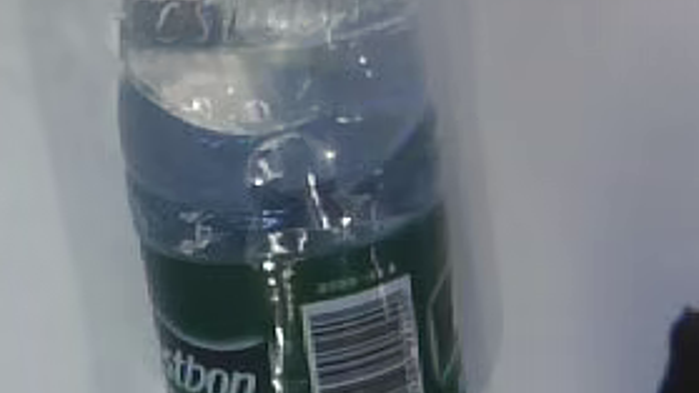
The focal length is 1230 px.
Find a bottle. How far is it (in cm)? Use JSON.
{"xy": [276, 118], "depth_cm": 20.7}
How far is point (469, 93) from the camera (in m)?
0.263
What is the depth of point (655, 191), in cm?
27.0
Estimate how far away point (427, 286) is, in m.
0.222
